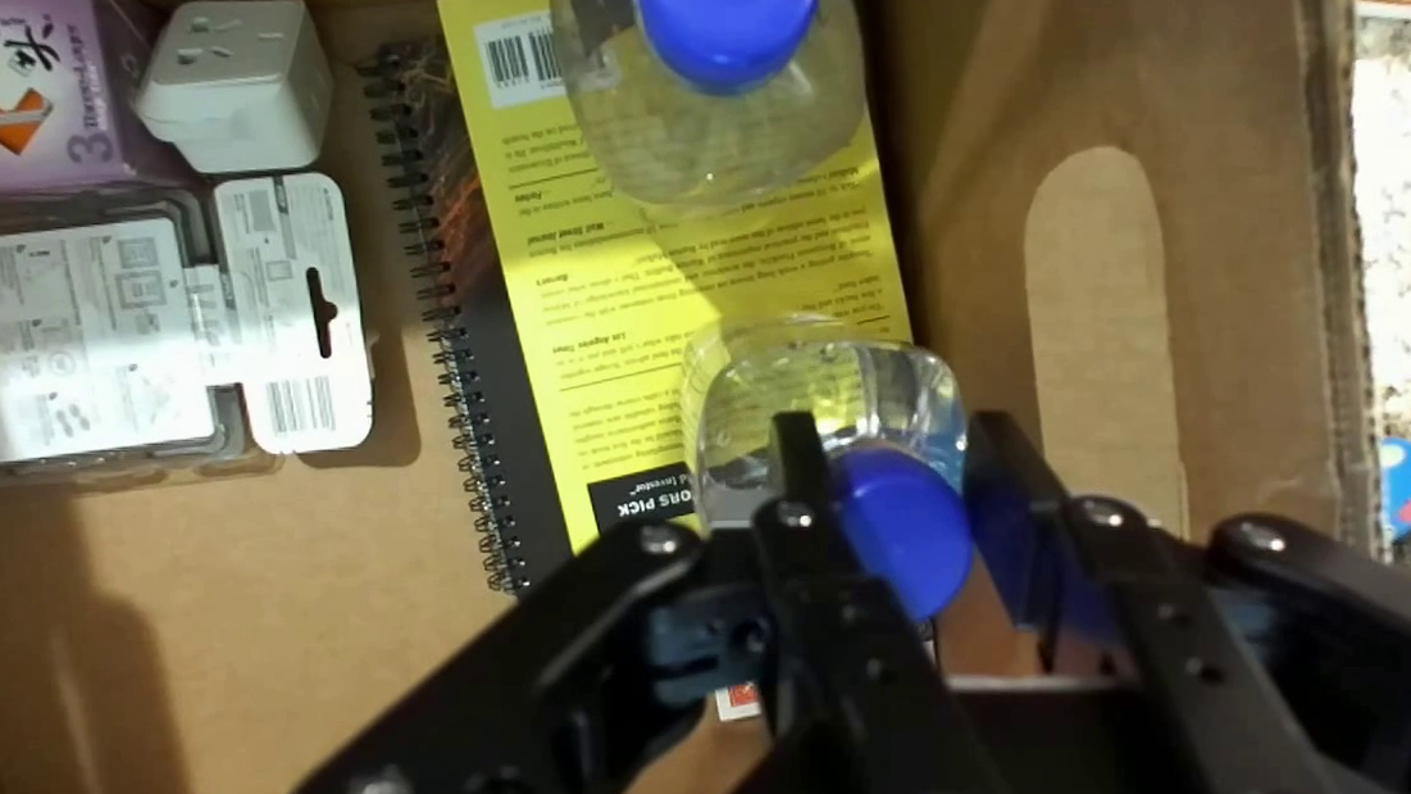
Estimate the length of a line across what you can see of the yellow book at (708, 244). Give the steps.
True span ≈ 13.7 cm
Opposite edges: (503, 284), (885, 210)
Apparent span = √((885 − 503)² + (284 − 210)²) = 389 px
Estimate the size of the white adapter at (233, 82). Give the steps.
True span ≈ 5.5 cm
Opposite edges: (231, 2), (236, 172)
Apparent span = √((236 − 231)² + (172 − 2)²) = 170 px
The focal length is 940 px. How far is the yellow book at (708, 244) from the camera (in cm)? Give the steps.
Depth = focal length × true span / apparent span = 940 × 13.7 / 389 = 33.1 cm
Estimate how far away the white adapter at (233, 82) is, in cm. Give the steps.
Depth = focal length × true span / apparent span = 940 × 5.5 / 170 = 30.4 cm
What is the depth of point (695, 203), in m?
0.214
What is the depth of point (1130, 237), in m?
0.177
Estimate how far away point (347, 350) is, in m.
0.342
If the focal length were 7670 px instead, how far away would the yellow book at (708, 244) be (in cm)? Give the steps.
Depth = focal length × true span / apparent span = 7670 × 13.7 / 389 = 270.1 cm
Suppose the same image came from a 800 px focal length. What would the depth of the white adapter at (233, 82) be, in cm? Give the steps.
Depth = focal length × true span / apparent span = 800 × 5.5 / 170 = 25.9 cm
